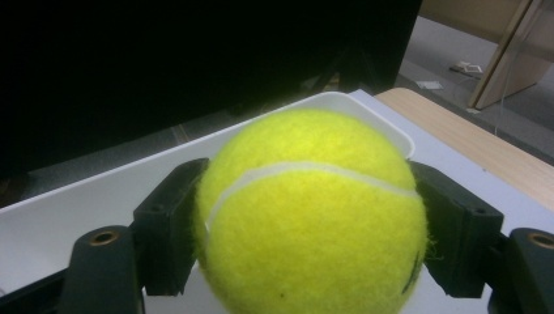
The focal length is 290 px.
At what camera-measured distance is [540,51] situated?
120.6 centimetres

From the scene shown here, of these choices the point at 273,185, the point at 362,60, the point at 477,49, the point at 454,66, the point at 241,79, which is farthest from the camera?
the point at 477,49

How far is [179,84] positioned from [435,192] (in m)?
1.11

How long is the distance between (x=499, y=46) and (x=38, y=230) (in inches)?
67.01

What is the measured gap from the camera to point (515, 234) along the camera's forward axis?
6.1cm

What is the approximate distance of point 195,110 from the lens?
1186 mm

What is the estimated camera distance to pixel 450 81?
1.69 meters

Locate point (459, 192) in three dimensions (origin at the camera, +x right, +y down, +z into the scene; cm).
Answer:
(4.8, 0.9, 7.4)

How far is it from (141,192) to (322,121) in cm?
18.2

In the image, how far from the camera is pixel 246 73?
3.901ft

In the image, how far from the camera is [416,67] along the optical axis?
1.85m

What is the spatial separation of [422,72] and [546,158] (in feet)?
2.69

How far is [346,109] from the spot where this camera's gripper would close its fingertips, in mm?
155

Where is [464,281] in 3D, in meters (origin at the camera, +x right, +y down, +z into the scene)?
(0.045, 0.030, 0.068)

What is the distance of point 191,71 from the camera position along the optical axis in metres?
1.05

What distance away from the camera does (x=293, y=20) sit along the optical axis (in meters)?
1.12

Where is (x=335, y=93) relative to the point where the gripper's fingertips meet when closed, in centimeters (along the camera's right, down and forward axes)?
(4.2, -6.2, 13.6)

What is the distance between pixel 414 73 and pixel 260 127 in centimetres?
199.8

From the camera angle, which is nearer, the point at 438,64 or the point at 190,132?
the point at 190,132

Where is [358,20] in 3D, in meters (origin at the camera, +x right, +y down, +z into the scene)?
(0.353, -0.586, 1.214)

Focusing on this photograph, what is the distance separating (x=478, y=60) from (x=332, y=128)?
2.33m

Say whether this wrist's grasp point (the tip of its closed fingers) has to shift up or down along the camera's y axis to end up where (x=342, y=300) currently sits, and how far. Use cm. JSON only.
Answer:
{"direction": "down", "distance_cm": 1.9}

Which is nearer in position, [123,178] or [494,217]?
[494,217]

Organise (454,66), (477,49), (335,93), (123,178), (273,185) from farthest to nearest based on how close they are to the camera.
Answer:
(477,49) → (454,66) → (335,93) → (123,178) → (273,185)

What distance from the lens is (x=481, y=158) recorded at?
35.2cm

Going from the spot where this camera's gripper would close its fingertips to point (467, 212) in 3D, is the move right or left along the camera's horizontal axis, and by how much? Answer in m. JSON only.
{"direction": "right", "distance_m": 0.035}
